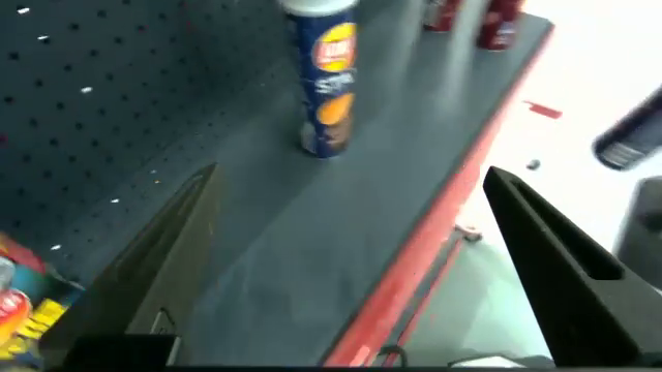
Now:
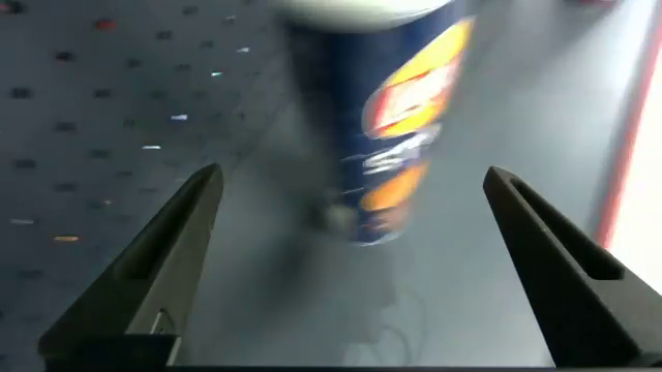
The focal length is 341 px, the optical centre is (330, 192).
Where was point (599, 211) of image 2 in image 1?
[462, 153]
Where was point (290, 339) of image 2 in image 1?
[275, 199]
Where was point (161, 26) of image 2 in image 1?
[234, 22]
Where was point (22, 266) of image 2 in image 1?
[147, 125]
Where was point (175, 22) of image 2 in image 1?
[240, 21]
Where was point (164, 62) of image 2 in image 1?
[231, 40]
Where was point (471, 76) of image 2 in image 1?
[408, 81]
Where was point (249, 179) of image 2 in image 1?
[263, 122]
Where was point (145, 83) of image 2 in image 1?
[220, 48]
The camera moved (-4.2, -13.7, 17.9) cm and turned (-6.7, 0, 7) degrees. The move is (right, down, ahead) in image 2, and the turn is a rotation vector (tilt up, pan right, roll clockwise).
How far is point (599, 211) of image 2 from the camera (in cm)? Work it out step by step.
Match in image 1: (462, 153)
Lens distortion: small
Without the rotation = (462, 153) rotated by (6.7, 0, -7) degrees = (457, 96)
Disparity in x = 457 - 599 = -142 px
Pixels from centre = 457 - 330 = 127 px
Depth = (focal length · move right - pixels from centre · move ahead) / disparity = (341 · (-4.2) - 127 · 17.9) / (-142) = (-1432.2 - 2273.3) / (-142) = -3705.5 / (-142) = 26.1 cm
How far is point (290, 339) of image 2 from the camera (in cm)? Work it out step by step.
Match in image 1: (275, 199)
Lens distortion: small
Without the rotation = (275, 199) rotated by (6.7, 0, -7) degrees = (274, 166)
Disparity in y = 166 - 339 = -173 px
Pixels from centre = 166 - 192 = -26 px
Depth = (focal length · move down - pixels from centre · move ahead) / disparity = (341 · (-13.7) - (-26) · 17.9) / (-173) = (-4671.7 - (-465.4)) / (-173) = -4206.3 / (-173) = 24.3 cm
